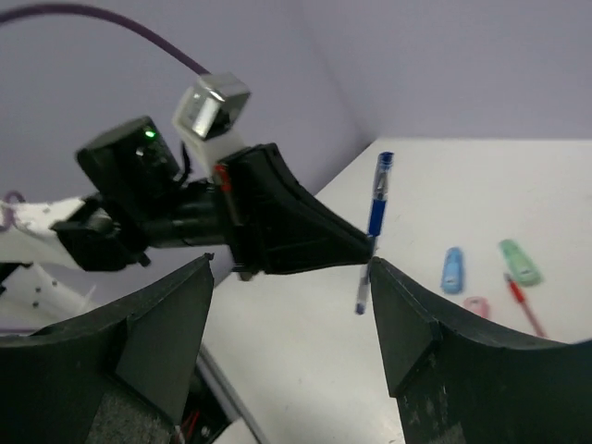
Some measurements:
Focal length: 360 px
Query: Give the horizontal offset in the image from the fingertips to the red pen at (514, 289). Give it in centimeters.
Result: I'd say 27.3 cm right.
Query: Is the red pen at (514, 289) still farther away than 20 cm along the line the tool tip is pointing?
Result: no
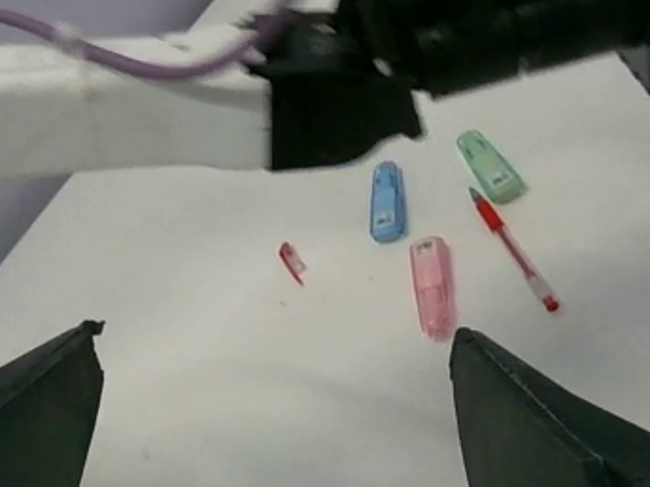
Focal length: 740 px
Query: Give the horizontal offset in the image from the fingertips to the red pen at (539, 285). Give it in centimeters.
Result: I'd say 16.4 cm right.
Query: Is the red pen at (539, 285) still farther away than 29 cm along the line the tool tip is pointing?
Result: no
